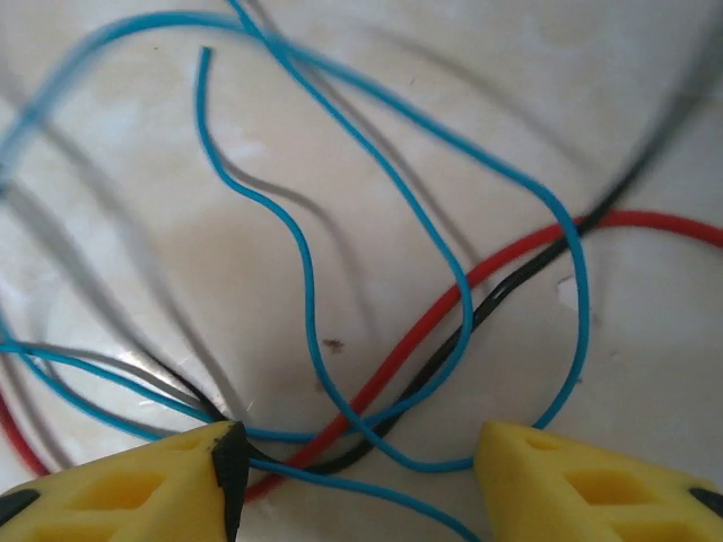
The distance from the surface at [546, 131] to the surface at [654, 482] is 6.6 cm.
The additional distance from the camera to the surface at [209, 308], beyond the surface at [654, 482], is 3.5 cm.
The surface at [583, 446] is at a depth of 7.7 cm.
In this image, the depth of the surface at [546, 131] is roughly 9.1 cm.
The range from the camera to the surface at [667, 195] is 8.8 cm.
